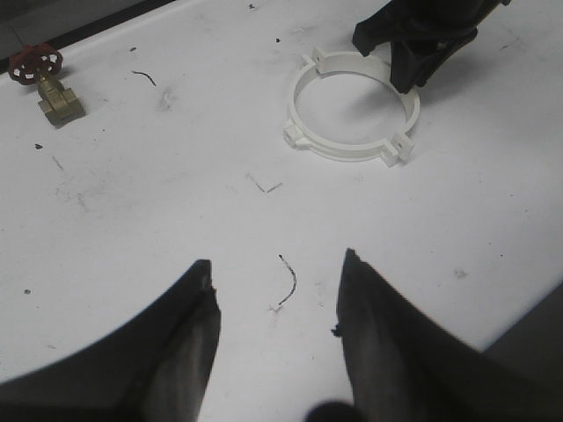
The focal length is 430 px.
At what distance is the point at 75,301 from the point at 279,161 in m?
0.209

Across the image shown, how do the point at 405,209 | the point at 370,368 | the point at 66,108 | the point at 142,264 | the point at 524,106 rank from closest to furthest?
1. the point at 370,368
2. the point at 142,264
3. the point at 405,209
4. the point at 66,108
5. the point at 524,106

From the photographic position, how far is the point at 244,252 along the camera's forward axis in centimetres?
36.5

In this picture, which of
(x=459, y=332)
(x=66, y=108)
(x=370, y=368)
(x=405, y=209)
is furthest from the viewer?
(x=66, y=108)

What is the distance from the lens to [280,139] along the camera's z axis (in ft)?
1.384

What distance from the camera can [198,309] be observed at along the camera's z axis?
97 millimetres

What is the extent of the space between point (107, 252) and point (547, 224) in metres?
0.379

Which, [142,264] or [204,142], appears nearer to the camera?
[142,264]

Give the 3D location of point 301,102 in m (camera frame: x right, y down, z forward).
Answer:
(0.020, -0.092, 0.444)

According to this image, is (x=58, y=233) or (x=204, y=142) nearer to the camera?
(x=58, y=233)

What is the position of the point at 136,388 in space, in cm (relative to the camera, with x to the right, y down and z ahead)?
(-2.1, 2.8, 6.2)

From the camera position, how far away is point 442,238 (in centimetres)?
37.2

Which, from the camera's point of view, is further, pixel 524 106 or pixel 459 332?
pixel 524 106

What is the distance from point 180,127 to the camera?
16.84 inches

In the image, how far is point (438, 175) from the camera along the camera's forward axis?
403 millimetres

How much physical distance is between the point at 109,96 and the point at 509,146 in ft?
1.317

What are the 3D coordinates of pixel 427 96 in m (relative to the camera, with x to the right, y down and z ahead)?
(0.151, -0.099, 0.450)

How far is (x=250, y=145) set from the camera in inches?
16.47

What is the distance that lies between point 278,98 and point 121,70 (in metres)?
0.171

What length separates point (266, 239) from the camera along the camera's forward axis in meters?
0.371

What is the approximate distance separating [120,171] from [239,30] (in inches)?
8.46

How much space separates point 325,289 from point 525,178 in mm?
217

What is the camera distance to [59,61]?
44.0 centimetres
